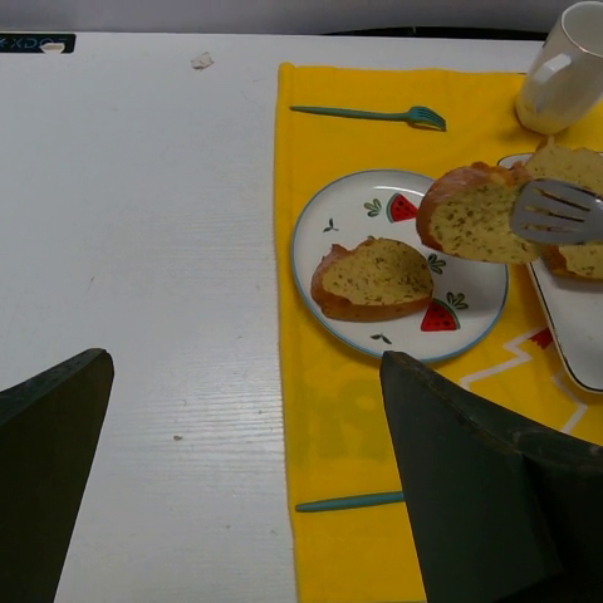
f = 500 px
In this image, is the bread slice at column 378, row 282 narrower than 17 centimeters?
Yes.

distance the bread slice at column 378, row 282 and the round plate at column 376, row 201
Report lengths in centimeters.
Approx. 10.7 centimeters.

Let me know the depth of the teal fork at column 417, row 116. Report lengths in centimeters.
Approx. 55.0 centimeters.

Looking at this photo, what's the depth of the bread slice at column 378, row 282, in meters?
Approx. 0.435 meters.

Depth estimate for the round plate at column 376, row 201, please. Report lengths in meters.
Approx. 0.499 meters.

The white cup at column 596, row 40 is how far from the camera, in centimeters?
Approx. 49.7 centimeters.

